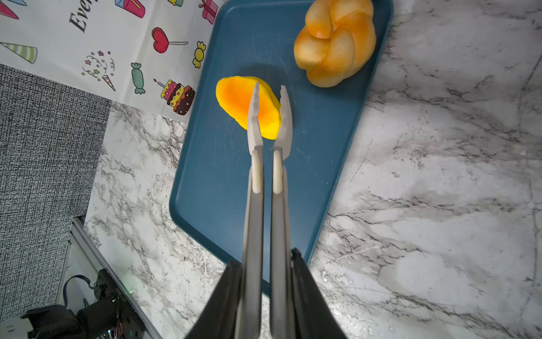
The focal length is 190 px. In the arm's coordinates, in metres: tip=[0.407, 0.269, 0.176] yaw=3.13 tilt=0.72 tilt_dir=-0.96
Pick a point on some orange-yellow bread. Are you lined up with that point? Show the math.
Orange-yellow bread: pixel (336, 41)
Where the gripper would land, going straight down: (265, 272)
Offset right in the picture ~ 0.026 m
Offset up in the picture ~ 0.184 m
Picture right, in the arm's axes = (cos(yaw), sin(yaw)) = (cos(3.13), sin(3.13)) = (-1.000, 0.012)
Picture up, in the arm's axes = (-sin(yaw), cos(yaw)) = (-0.012, -1.000)
Move = offset right * picture right + offset up * picture up = 0.026 * (-1.000, 0.012) + 0.184 * (-0.012, -1.000) = (-0.028, -0.184) m
Target = tip + move = (0.407, 0.269) + (-0.028, -0.184) = (0.379, 0.085) m
Length of the move = sqrt((-0.028)**2 + (-0.184)**2) = 0.186 m
Lined up (within 0.02 m)? 0.186 >= 0.02, so no
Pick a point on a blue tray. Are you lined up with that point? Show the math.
Blue tray: pixel (257, 28)
Where the gripper would land, going straight down: (265, 272)
Offset right in the picture ~ -0.092 m
Offset up in the picture ~ 0.268 m
Picture right, in the arm's axes = (cos(yaw), sin(yaw)) = (cos(3.13), sin(3.13)) = (-1.000, 0.012)
Picture up, in the arm's axes = (-sin(yaw), cos(yaw)) = (-0.012, -1.000)
Move = offset right * picture right + offset up * picture up = -0.092 * (-1.000, 0.012) + 0.268 * (-0.012, -1.000) = (0.089, -0.269) m
Target = tip + move = (0.407, 0.269) + (0.089, -0.269) = (0.496, 0.000) m
Length of the move = sqrt(0.089**2 + (-0.269)**2) = 0.283 m
Lined up (within 0.02 m)? 0.283 >= 0.02, so no
